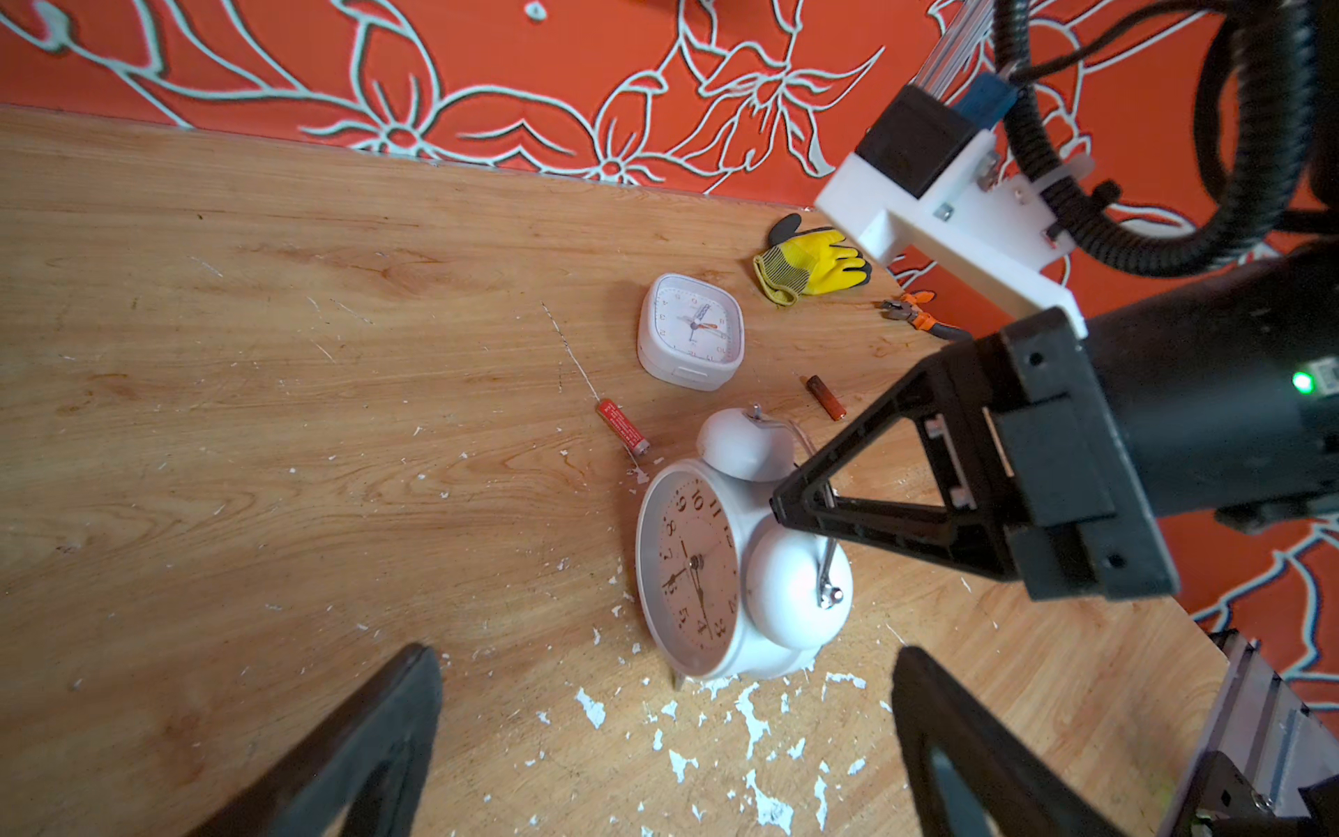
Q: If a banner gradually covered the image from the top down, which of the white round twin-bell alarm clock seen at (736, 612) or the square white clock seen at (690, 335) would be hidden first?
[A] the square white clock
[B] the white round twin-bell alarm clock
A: A
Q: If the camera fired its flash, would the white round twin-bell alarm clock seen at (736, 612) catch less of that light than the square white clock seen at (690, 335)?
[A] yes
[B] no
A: B
